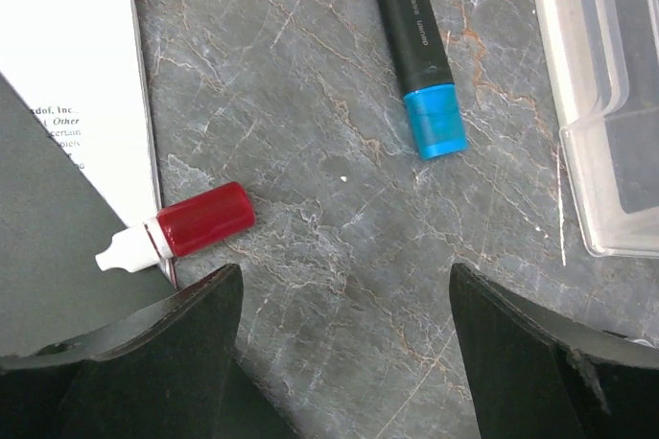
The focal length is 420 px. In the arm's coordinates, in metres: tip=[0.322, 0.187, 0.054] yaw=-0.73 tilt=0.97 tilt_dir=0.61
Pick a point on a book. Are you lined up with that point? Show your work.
Book: at (57, 40)
Spot straight below the gripper: (315, 265)
Error right in the image ~ -0.104 m
Error up in the image ~ 0.088 m
Image right, in the arm's axes = (cos(yaw), sin(yaw)) = (cos(-0.73), sin(-0.73)) = (0.745, -0.667)
Image up, in the arm's axes = (-sin(yaw), cos(yaw)) = (0.667, 0.745)
Move = error right * image right + error up * image up = -0.104 * (0.745, -0.667) + 0.088 * (0.667, 0.745) = (-0.019, 0.135) m
New position = tip + move = (0.322, 0.187) + (-0.019, 0.135) = (0.303, 0.322) m
Length of the move = sqrt((-0.019)**2 + 0.135**2) = 0.136 m
Lined up (within 0.02 m)? 0.136 >= 0.02, so no
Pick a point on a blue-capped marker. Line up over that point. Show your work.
Blue-capped marker: at (429, 62)
Spot straight below the gripper: (315, 265)
Error right in the image ~ 0.048 m
Error up in the image ~ 0.094 m
Image right, in the arm's axes = (cos(yaw), sin(yaw)) = (cos(-0.73), sin(-0.73)) = (0.745, -0.667)
Image up, in the arm's axes = (-sin(yaw), cos(yaw)) = (0.667, 0.745)
Move = error right * image right + error up * image up = 0.048 * (0.745, -0.667) + 0.094 * (0.667, 0.745) = (0.098, 0.038) m
New position = tip + move = (0.322, 0.187) + (0.098, 0.038) = (0.420, 0.225) m
Length of the move = sqrt(0.098**2 + 0.038**2) = 0.105 m
Lined up already (within 0.02 m)? 0.105 >= 0.02, so no
